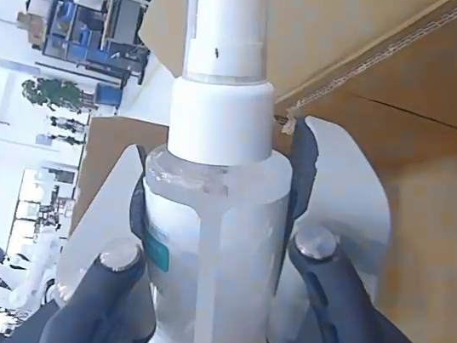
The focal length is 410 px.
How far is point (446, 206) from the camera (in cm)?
32.3
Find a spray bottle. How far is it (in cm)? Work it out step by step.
Position in the image: (219, 185)
Edges: (145, 188), (289, 189)
Apparent span = sqrt((289 - 145)^2 + (189 - 188)^2) = 144 px
Real span: about 3.6 cm
Distance from the camera = focal length * real span / apparent span = 410 * 3.6 / 144 = 10.2 cm
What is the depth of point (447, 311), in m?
0.303
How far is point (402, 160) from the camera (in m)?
0.348
